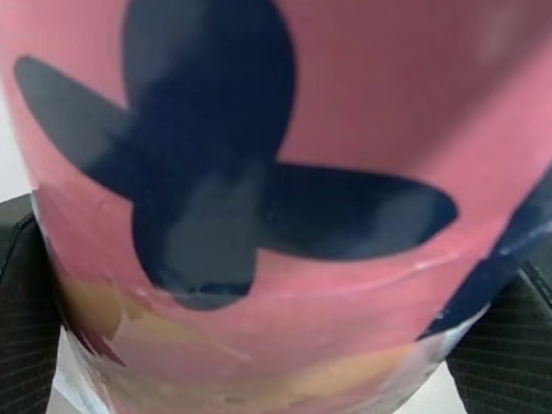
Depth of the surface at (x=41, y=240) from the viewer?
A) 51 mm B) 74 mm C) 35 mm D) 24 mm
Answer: B
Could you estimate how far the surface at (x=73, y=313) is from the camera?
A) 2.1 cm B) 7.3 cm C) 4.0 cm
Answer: B
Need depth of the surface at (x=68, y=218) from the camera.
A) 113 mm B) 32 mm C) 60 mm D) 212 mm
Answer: C
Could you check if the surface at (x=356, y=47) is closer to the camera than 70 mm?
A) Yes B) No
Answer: A
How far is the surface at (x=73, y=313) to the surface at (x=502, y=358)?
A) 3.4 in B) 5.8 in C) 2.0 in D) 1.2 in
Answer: C
